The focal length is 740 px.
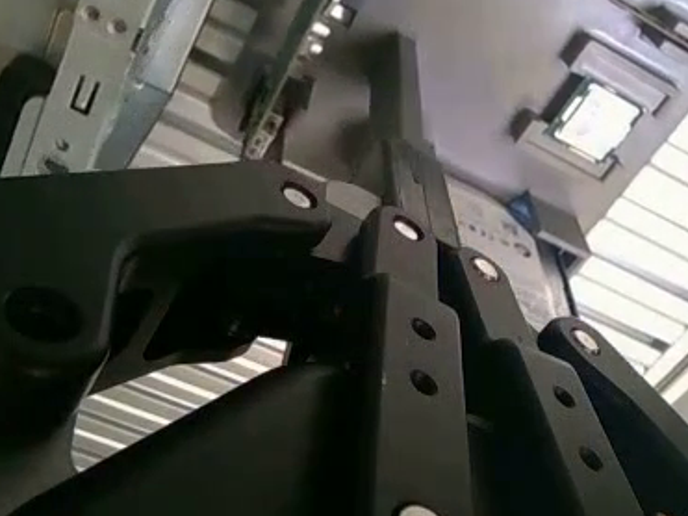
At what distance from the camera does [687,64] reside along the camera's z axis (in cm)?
34.2

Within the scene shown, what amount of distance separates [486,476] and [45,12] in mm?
175

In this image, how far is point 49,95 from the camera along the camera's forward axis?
0.197 m

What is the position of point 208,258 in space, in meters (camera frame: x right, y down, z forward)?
(-0.018, 0.000, 0.098)

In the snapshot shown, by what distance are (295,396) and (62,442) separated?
0.024m

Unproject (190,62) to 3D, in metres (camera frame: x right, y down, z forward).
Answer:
(-0.078, -0.099, 0.367)

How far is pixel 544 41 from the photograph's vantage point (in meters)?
0.343

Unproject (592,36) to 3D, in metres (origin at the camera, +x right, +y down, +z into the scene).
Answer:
(0.119, -0.106, 0.339)

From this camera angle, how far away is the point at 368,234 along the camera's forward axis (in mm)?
116

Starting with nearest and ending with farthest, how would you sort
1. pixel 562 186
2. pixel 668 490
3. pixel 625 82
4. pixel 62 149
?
pixel 668 490 < pixel 62 149 < pixel 625 82 < pixel 562 186

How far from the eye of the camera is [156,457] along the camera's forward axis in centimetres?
6.8

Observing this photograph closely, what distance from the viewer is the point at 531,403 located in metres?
0.089

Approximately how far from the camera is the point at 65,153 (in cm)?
20.7

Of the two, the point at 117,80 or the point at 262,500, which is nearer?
the point at 262,500

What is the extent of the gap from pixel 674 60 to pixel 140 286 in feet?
1.064

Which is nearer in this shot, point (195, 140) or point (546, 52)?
point (546, 52)

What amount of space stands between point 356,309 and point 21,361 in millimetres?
45

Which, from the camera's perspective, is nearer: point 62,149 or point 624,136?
point 62,149

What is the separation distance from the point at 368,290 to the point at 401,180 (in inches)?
1.91

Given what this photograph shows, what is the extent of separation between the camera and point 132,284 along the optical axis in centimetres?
9.2

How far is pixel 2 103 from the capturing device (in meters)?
0.201

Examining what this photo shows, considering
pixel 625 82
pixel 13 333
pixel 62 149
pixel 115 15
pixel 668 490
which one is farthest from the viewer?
pixel 625 82
